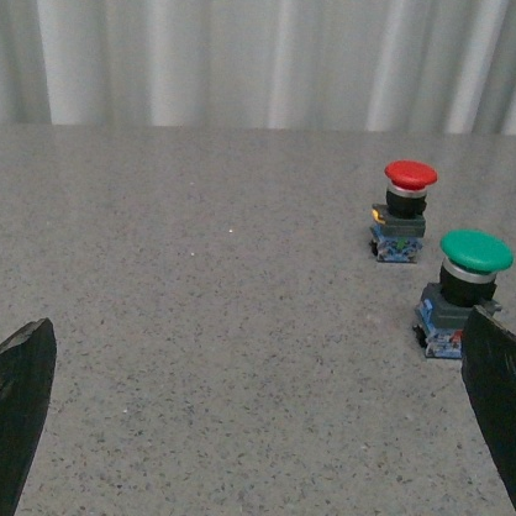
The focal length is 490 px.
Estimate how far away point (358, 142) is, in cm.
65.5
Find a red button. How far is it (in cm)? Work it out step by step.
Location: (411, 178)
Endpoints: (386, 172), (437, 179)
Span in pixels = sqrt((437 - 386)**2 + (179 - 172)**2) = 51 px
Real span ~ 3.6 cm
Depth = focal length * real span / span in pixels = 490 * 3.6 / 51 = 34.6 cm
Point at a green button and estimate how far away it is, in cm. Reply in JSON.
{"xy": [477, 251], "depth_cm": 28.1}
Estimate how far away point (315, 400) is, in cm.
27.5
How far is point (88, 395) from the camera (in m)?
0.275
